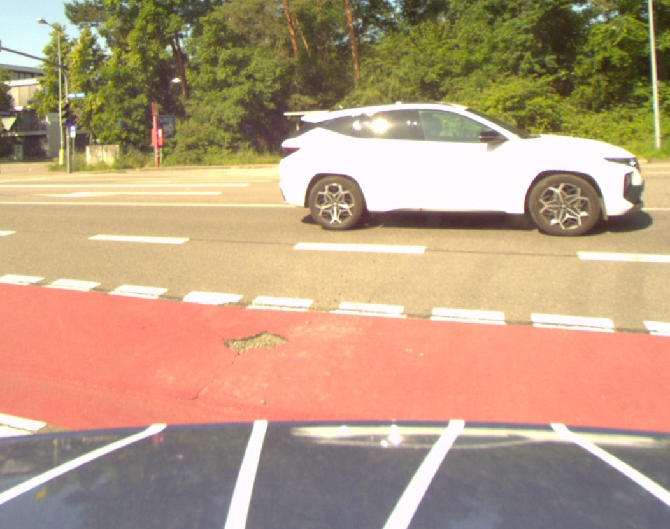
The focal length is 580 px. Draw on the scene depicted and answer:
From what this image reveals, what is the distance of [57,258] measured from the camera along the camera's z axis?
280 inches

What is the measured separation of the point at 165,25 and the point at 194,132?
615 centimetres

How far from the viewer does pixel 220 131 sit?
29.9 metres

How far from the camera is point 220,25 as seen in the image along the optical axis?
89.8 feet

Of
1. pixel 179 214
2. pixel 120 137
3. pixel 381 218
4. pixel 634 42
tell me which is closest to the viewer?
pixel 381 218

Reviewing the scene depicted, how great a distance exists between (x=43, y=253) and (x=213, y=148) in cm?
2299

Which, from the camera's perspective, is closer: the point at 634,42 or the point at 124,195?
the point at 124,195

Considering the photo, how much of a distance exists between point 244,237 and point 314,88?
28.0 meters

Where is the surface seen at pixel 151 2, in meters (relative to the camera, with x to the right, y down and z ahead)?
(-10.09, -14.12, 28.53)

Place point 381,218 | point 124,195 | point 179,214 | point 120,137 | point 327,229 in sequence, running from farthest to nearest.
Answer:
point 120,137
point 124,195
point 179,214
point 381,218
point 327,229

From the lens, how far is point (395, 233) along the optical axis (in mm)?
7323

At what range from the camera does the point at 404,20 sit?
144ft

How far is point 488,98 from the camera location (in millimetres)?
25171

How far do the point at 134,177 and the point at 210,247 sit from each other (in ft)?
48.1

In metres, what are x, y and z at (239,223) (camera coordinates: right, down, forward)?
(-1.58, -0.66, 9.20)

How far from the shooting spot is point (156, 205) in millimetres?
11489

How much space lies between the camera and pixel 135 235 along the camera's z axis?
8488 mm

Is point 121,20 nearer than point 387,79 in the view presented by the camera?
No

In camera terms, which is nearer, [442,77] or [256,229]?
[256,229]

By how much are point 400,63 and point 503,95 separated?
9218mm

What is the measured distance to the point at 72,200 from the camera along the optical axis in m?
12.6

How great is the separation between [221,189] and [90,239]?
588cm

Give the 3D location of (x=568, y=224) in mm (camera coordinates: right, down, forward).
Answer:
(2820, -563, 7704)
